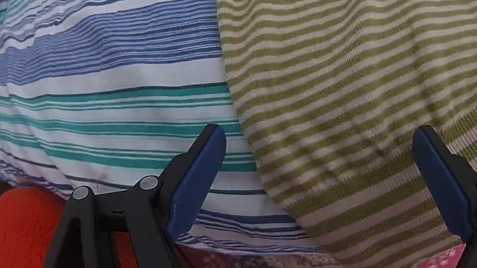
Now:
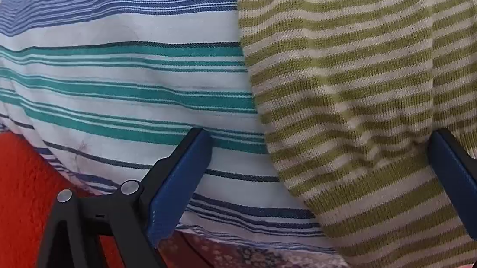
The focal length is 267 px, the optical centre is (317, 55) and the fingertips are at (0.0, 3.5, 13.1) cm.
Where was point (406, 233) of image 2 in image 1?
[379, 230]
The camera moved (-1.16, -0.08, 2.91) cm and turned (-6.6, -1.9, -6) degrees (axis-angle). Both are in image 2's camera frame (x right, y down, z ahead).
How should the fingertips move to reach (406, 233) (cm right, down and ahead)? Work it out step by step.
Same point in image 1: (379, 230)
Lens distortion: too large to triangulate
Depth by eye ≈ 8.4 cm
Right of the camera ≈ 3.5 cm
Down from the camera ≈ 7.0 cm
Offset = (right, down, depth) − fingertips = (3.5, 7.0, 8.4) − (0.0, 3.5, 13.1) = (3.5, 3.5, -4.7) cm
If I closed now, would that point be between the fingertips? no
